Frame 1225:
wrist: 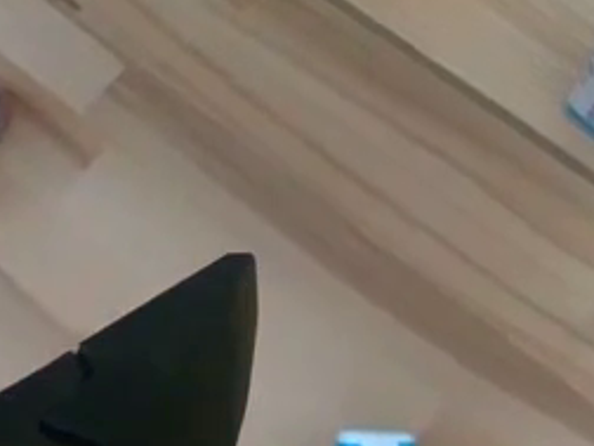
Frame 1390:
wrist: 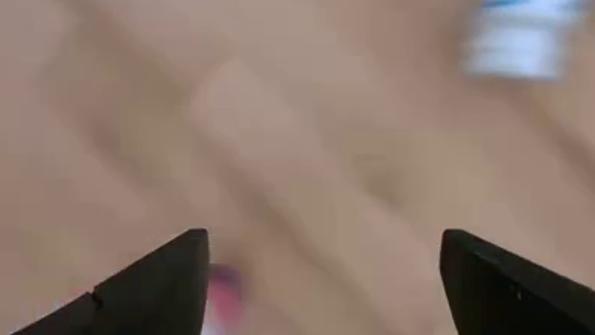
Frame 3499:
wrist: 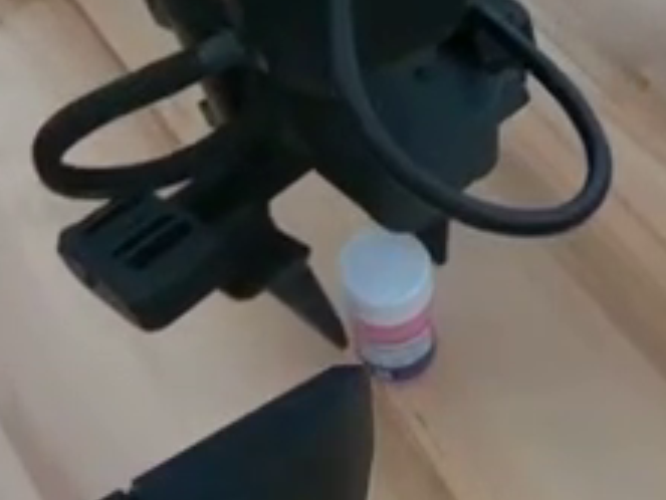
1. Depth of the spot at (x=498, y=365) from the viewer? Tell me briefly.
Estimated at 0.453 m.
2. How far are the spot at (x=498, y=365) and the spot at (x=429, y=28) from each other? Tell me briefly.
Straight line: 0.240 m.
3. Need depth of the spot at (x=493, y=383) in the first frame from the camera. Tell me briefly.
0.407 m or so.
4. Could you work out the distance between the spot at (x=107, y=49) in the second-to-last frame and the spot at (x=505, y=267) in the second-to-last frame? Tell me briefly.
Just about 0.253 m.
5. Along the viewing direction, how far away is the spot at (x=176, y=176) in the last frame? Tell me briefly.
Depth: 0.332 m.
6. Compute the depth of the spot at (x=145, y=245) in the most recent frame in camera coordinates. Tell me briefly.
Roughly 0.315 m from the viewpoint.
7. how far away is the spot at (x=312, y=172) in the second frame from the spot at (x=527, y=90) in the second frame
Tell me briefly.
0.119 m or so.
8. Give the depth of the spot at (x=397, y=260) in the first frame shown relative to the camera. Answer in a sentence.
I'd say 0.427 m.
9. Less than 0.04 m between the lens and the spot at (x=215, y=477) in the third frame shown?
No.
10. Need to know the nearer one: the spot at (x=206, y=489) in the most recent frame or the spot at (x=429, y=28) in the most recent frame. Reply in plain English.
Looks like the spot at (x=206, y=489) in the most recent frame.
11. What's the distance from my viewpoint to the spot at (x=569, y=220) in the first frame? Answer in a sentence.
The depth is 0.423 m.
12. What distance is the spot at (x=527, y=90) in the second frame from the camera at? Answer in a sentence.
It's 0.258 m away.
